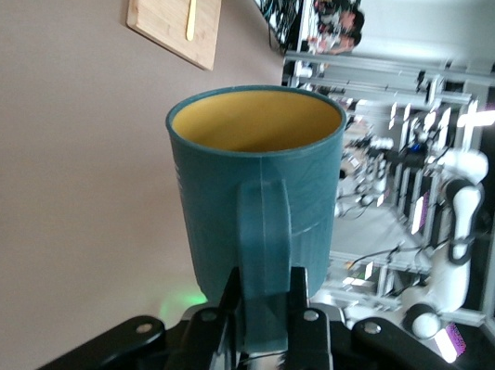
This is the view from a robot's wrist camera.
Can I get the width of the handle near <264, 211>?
1.7 cm
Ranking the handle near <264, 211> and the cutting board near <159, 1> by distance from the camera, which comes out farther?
The cutting board
